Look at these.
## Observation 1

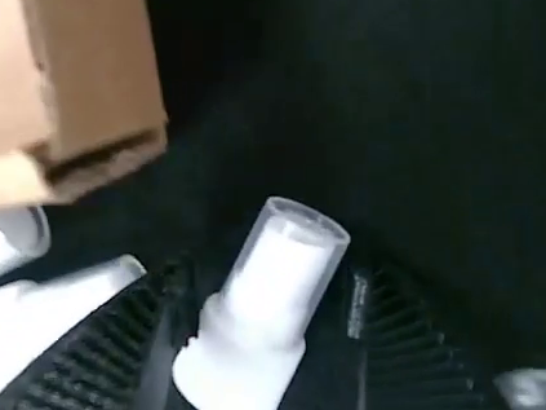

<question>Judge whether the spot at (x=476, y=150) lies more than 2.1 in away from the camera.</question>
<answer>yep</answer>
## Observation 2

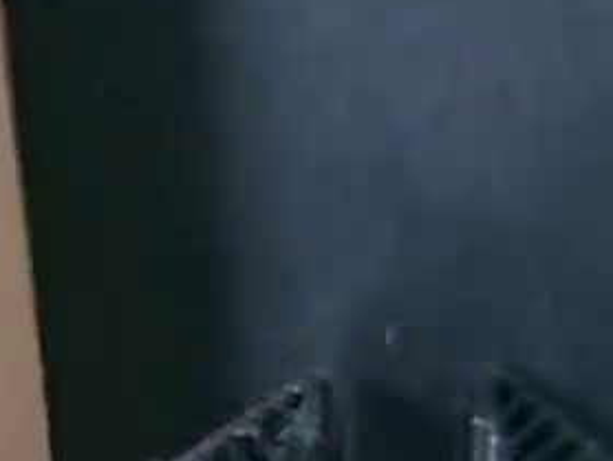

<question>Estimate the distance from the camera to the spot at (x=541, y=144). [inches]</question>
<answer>Roughly 5.2 in from the viewpoint.</answer>
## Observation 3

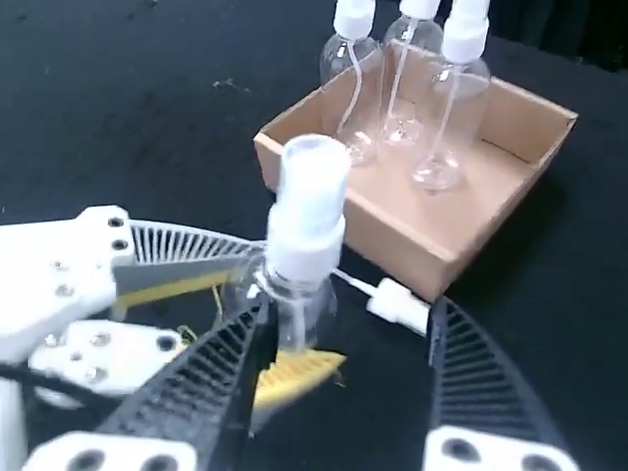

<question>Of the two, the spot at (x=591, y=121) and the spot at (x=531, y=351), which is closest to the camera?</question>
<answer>The spot at (x=531, y=351) is the nearer one.</answer>
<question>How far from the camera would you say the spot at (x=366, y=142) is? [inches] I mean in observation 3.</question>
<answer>Somewhere near 12.8 in.</answer>
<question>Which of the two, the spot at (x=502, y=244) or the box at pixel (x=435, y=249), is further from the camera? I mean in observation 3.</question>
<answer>Probably the spot at (x=502, y=244).</answer>
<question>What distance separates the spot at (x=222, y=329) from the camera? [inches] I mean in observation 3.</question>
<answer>About 4.3 in.</answer>
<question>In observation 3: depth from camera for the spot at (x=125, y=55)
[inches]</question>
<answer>The depth is 16.1 in.</answer>
